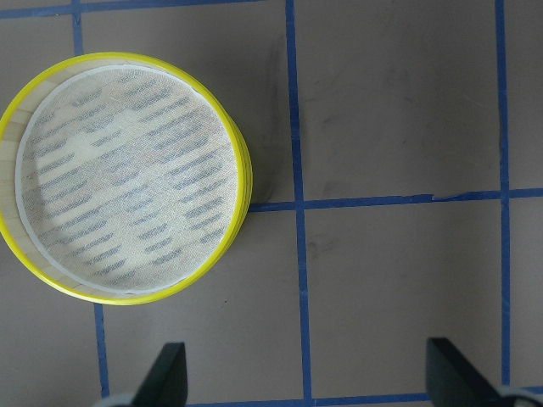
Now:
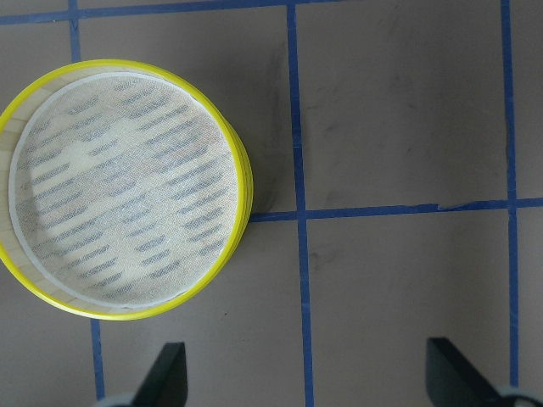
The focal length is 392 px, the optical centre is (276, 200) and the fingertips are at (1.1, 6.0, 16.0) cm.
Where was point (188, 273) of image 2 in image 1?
[190, 260]
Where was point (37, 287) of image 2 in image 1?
[44, 273]
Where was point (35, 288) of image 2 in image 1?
[41, 274]
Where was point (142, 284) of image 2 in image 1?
[145, 271]
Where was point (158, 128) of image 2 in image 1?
[160, 119]
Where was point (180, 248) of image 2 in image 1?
[182, 235]
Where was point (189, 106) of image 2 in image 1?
[190, 98]
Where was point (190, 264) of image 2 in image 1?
[191, 251]
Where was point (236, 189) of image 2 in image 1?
[236, 179]
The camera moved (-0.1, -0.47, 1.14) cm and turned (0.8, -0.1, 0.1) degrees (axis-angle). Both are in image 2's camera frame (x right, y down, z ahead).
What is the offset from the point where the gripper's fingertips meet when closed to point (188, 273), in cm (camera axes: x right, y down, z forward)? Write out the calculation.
In image 1: (190, 260)
Lens distortion: small
Without the rotation = (190, 260) rotated by (-0.8, 0.1, -0.1) degrees = (191, 266)
Parallax in y = 266 - 273 = -7 px, too small to triangulate
Depth by eye ≈ 36.1 cm
Right of the camera = (x - centre x) * depth / focal length = (188 - 276) * 36.1 / 392 = -8.1 cm
Down from the camera = (y - centre y) * depth / focal length = (273 - 200) * 36.1 / 392 = 6.7 cm
Offset = (right, down, depth) - fingertips = (-8.1, 6.7, 36.1) - (1.1, 6.0, 16.0) = (-9.2, 0.7, 20.1) cm
If I closed now, would that point be between the fingertips? no
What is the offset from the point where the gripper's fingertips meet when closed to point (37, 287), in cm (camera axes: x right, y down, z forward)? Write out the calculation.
In image 1: (44, 273)
Lens distortion: small
Without the rotation = (44, 273) rotated by (-0.8, 0.1, -0.1) degrees = (44, 279)
Parallax in y = 279 - 287 = -8 px, too small to triangulate
Depth by eye ≈ 32.6 cm
Right of the camera = (x - centre x) * depth / focal length = (37 - 276) * 32.6 / 392 = -19.9 cm
Down from the camera = (y - centre y) * depth / focal length = (287 - 200) * 32.6 / 392 = 7.2 cm
Offset = (right, down, depth) - fingertips = (-19.9, 7.2, 32.6) - (1.1, 6.0, 16.0) = (-21.0, 1.2, 16.6) cm
If I closed now, would that point be between the fingertips? no
